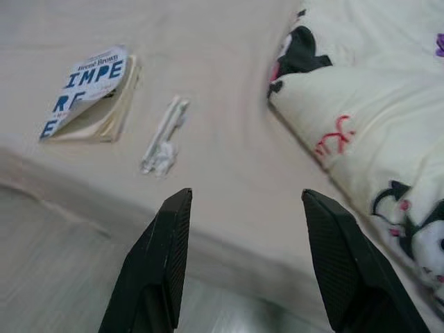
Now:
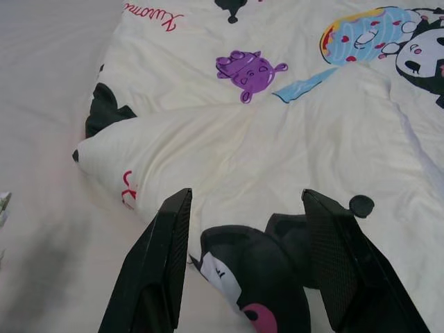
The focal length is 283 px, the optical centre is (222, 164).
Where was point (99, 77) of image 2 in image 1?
[301, 20]
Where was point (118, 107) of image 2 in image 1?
[317, 54]
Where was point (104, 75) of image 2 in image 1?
[307, 20]
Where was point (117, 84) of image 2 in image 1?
[321, 32]
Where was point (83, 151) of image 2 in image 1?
[291, 84]
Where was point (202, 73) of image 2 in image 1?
[420, 46]
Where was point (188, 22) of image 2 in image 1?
out of view
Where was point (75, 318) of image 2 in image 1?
[241, 231]
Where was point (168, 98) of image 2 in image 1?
[376, 60]
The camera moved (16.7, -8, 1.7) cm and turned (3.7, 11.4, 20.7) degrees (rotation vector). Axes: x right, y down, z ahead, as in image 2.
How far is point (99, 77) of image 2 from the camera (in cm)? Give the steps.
Match in image 1: (301, 20)
Lens distortion: small
Corrected for the turn = (301, 20) rotated by (-3.7, -11.4, -20.7) degrees = (193, 36)
Parallax in x = 193 − 99 = 94 px
Pixels from centre = 193 − 222 = -29 px
Depth = (focal length × move right − pixels from centre × move ahead) / parallax = (283 × 16.7 − (-29) × 1.7) / 94 = (4726.1 − (-49.3)) / 94 = 4775.4 / 94 = 50.8 cm
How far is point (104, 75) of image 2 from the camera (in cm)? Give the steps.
Match in image 1: (307, 20)
Lens distortion: small
Corrected for the turn = (307, 20) rotated by (-3.7, -11.4, -20.7) degrees = (198, 35)
Parallax in x = 198 − 104 = 94 px
Pixels from centre = 198 − 222 = -24 px
Depth = (focal length × move right − pixels from centre × move ahead) / parallax = (283 × 16.7 − (-24) × 1.7) / 94 = (4726.1 − (-40.8)) / 94 = 4766.9 / 94 = 50.7 cm
